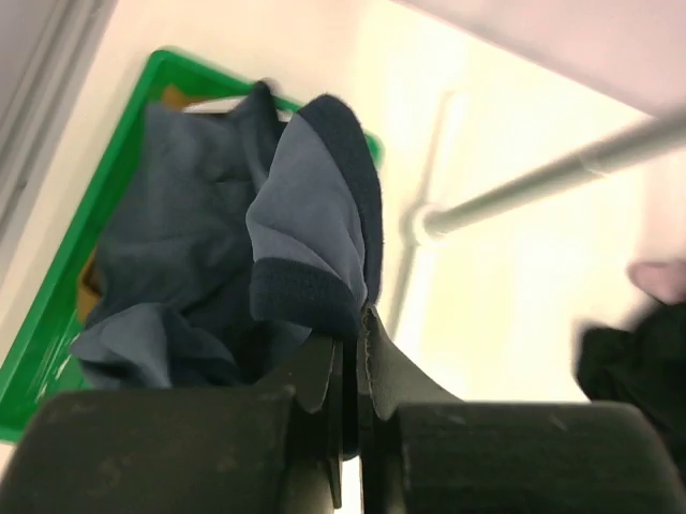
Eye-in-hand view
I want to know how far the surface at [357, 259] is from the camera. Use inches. The camera is 5.2 in from the surface at [357, 259].
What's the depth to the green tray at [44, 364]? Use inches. Around 14.8 in.
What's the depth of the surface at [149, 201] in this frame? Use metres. Approximately 0.385 m.
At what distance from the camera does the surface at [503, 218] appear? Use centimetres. Depth: 56.0 cm.
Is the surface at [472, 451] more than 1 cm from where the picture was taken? Yes
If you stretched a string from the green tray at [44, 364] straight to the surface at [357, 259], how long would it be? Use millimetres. About 383 mm.
